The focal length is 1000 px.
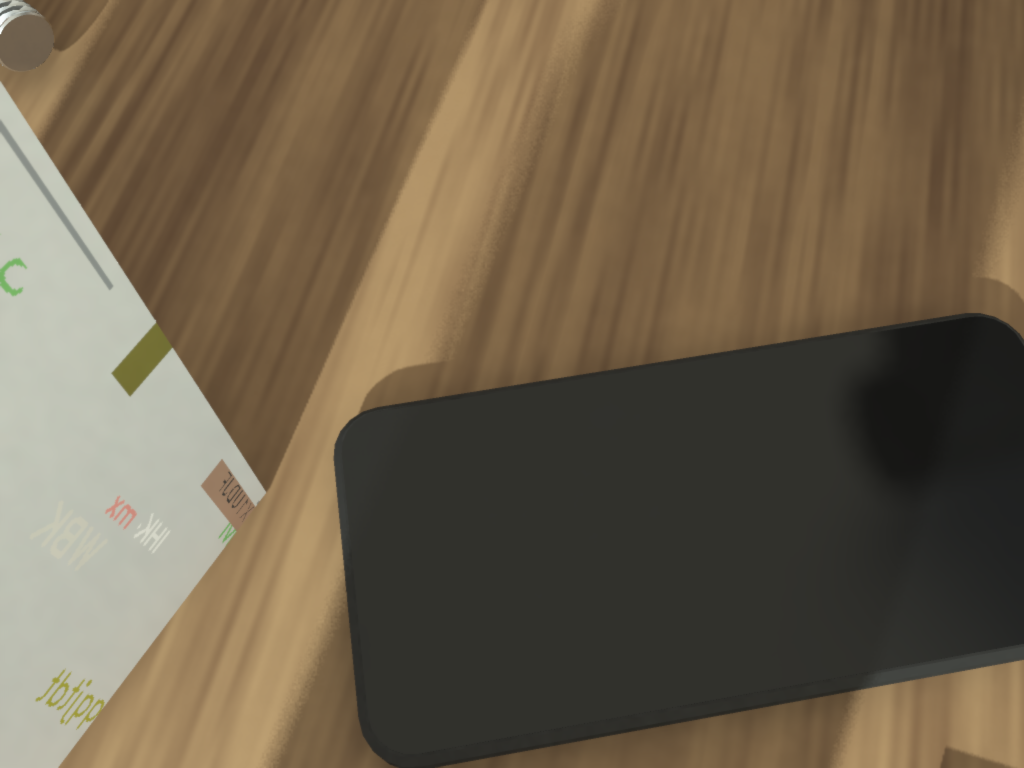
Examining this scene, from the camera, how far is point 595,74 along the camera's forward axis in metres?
0.27

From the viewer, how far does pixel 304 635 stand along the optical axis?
199mm

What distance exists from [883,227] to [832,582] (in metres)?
0.10

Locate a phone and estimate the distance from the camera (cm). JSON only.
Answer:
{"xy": [683, 538], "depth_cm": 19.9}

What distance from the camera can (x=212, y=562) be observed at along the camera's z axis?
20.5 centimetres

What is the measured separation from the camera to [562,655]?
0.19 m

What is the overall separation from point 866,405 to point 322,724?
12.8 cm

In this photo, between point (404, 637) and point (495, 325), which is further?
point (495, 325)

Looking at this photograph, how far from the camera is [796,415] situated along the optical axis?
21.0cm

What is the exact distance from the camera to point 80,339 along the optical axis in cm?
13.7

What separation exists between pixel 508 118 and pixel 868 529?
0.14 meters

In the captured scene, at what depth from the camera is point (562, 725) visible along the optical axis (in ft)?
0.60

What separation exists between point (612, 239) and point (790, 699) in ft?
0.37

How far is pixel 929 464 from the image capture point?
205 mm

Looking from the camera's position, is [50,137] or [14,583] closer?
[14,583]

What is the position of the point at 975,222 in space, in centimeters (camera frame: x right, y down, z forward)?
(11.2, -3.9, 24.3)

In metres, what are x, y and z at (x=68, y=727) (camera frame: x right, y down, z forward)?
(-0.082, 0.063, 0.184)

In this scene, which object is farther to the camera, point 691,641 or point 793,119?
point 793,119
